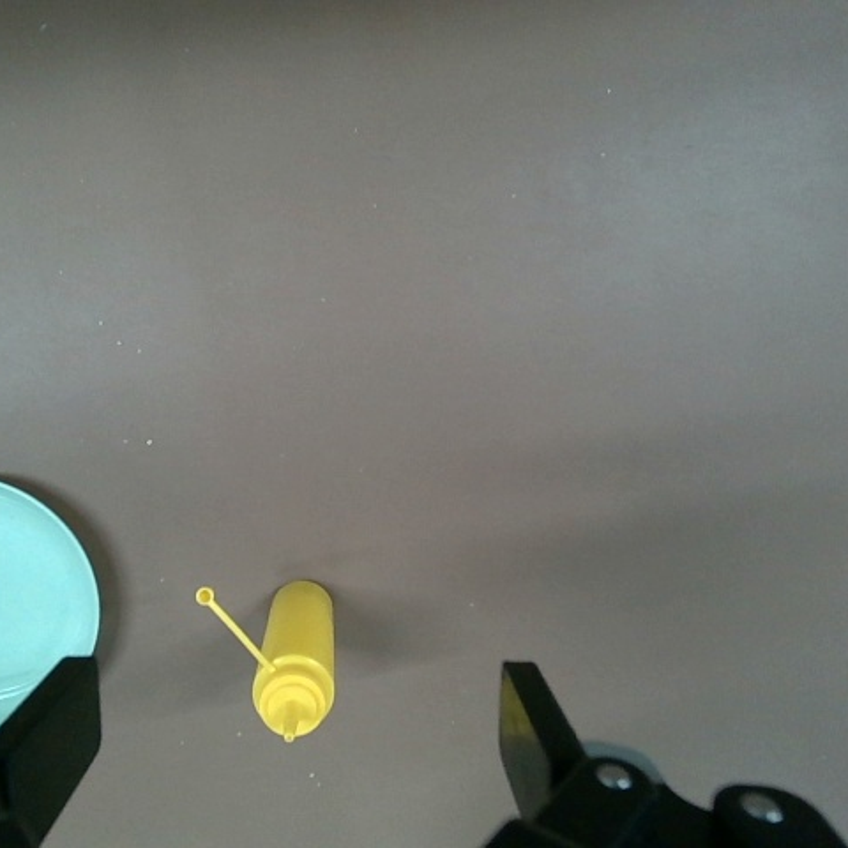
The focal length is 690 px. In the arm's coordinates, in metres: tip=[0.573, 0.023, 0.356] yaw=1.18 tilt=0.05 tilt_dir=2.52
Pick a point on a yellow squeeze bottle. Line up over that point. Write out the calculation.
Yellow squeeze bottle: at (295, 684)
Going straight down, the gripper lands at: (329, 474)
Offset right in the image ~ -0.019 m
Offset up in the image ~ -0.101 m
Image right, in the arm's axes = (cos(yaw), sin(yaw)) = (cos(1.18), sin(1.18)) = (0.381, 0.925)
Image up, in the arm's axes = (-sin(yaw), cos(yaw)) = (-0.925, 0.381)
Move = offset right * image right + offset up * image up = -0.019 * (0.381, 0.925) + (-0.101) * (-0.925, 0.381) = (0.086, -0.056) m
Goal = tip + move = (0.573, 0.023) + (0.086, -0.056) = (0.659, -0.033) m
Length of the move = sqrt(0.086**2 + (-0.056)**2) = 0.103 m
Already lined up (within 0.02 m)? 0.103 >= 0.02, so no
